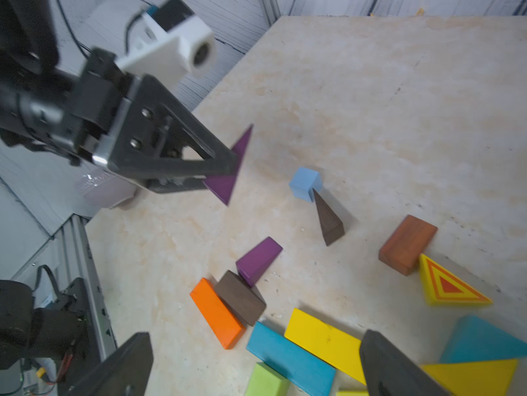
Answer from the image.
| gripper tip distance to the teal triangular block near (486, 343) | 18.3 cm |
